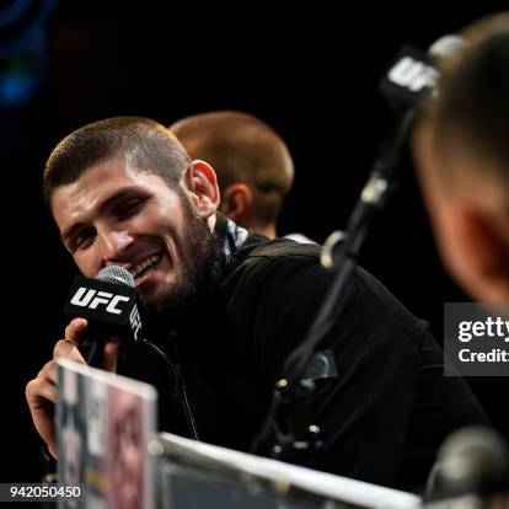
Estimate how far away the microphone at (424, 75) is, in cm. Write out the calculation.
Edges: (450, 34), (395, 113)
True size across the line of sight ≈ 8.5 cm
Apparent size = √((450 - 395)² + (113 - 34)²) = 96 px
Focal length ≈ 3240 px
Depth = focal length · true size / apparent size = 3240 · 8.5 / 96 = 286.9 cm
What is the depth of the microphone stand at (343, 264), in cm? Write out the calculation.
Edges: (410, 107), (277, 459)
True size across the line of sight ≈ 33.1 cm
Apparent size = √((410 - 277)² + (459 - 107)²) = 376 px
Depth = focal length · true size / apparent size = 3240 · 33.1 / 376 = 285.2 cm
